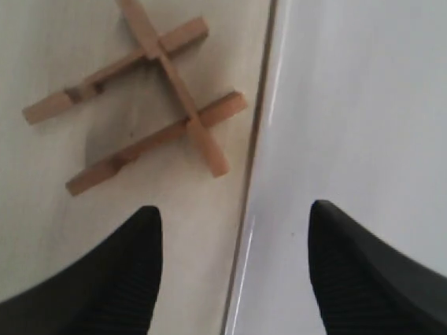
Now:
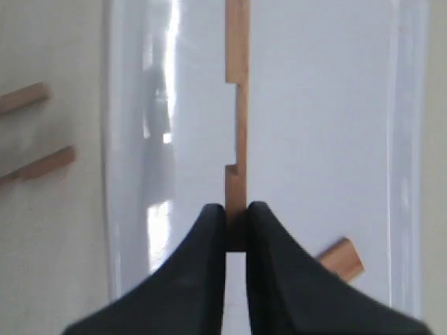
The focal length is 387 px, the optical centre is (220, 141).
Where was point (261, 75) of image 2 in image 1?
out of view
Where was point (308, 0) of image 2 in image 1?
out of view
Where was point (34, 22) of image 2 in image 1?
out of view
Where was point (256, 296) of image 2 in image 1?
on the gripper
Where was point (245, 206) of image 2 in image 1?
on the gripper
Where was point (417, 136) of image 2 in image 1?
out of view
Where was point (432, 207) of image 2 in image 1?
out of view
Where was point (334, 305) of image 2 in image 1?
on the gripper
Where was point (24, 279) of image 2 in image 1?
hidden
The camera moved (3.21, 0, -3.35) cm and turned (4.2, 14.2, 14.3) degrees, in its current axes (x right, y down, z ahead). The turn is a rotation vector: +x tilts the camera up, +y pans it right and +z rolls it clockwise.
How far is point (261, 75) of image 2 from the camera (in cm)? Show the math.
In image 1: out of view, so can't triangulate
Estimated depth: about 22.3 cm
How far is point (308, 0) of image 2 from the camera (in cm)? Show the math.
In image 1: out of view, so can't triangulate
Estimated depth: about 23.0 cm
